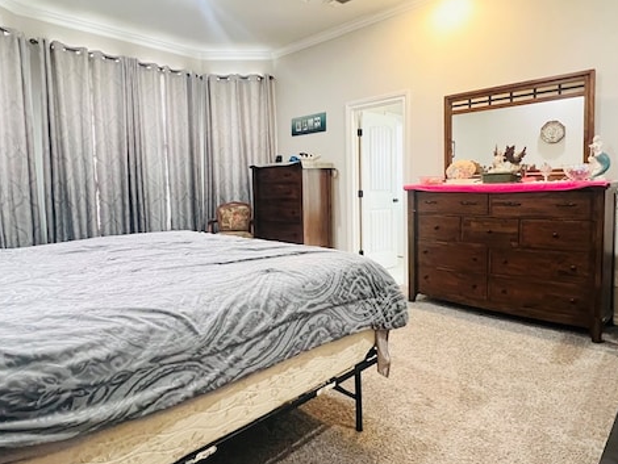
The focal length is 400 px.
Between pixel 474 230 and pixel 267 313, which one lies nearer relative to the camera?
pixel 267 313

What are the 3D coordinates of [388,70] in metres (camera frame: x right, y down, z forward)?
(0.84, -1.70, 4.03)

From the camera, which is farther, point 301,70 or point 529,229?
point 301,70

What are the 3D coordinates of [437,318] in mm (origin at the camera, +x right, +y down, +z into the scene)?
(1012, 675, 3074)

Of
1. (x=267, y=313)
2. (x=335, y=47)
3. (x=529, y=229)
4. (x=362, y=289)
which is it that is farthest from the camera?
(x=335, y=47)

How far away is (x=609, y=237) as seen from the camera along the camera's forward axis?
8.42ft

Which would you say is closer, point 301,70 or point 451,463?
point 451,463

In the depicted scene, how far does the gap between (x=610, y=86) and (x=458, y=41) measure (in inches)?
52.2

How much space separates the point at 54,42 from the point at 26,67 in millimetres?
397

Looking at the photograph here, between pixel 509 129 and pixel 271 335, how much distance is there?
2861 millimetres

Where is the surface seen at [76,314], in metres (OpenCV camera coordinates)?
(-0.59, 0.21, 1.09)

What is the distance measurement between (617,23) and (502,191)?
1.42 meters

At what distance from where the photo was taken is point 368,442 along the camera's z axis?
1.66 m

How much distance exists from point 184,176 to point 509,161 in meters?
3.74

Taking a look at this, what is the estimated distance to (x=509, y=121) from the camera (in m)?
3.17

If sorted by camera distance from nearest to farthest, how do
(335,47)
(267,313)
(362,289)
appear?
1. (267,313)
2. (362,289)
3. (335,47)

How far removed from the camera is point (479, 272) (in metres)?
3.03

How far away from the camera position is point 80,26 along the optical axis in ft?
14.2

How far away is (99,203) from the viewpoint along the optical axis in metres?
4.48

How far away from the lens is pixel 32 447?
0.89 meters

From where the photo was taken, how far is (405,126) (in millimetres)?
3915

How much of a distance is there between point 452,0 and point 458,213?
6.51 feet

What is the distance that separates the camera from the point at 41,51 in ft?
13.2
